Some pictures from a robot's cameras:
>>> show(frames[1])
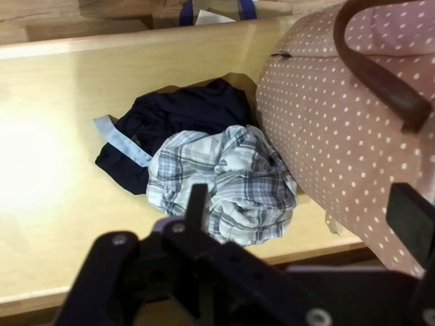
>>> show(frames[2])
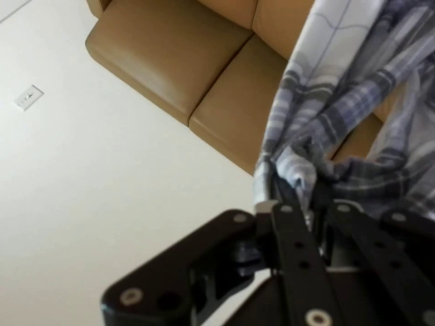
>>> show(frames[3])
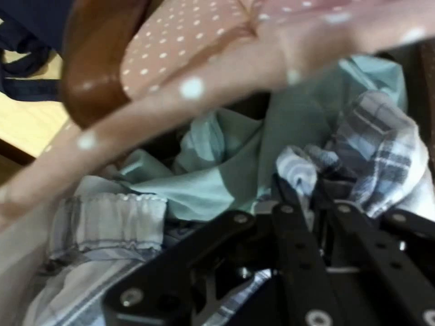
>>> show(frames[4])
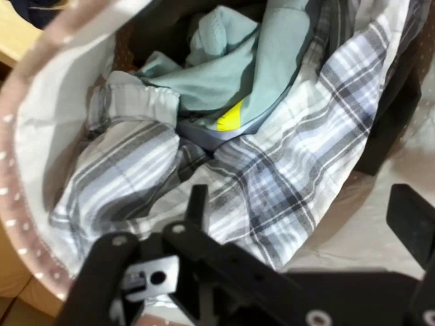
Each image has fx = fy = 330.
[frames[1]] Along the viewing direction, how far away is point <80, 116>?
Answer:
25.2 in
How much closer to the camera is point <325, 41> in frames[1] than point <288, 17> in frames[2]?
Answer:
31.3 in
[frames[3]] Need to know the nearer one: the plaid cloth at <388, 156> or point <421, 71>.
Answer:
The plaid cloth at <388, 156>
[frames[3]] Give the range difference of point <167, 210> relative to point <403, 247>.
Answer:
5.7 in
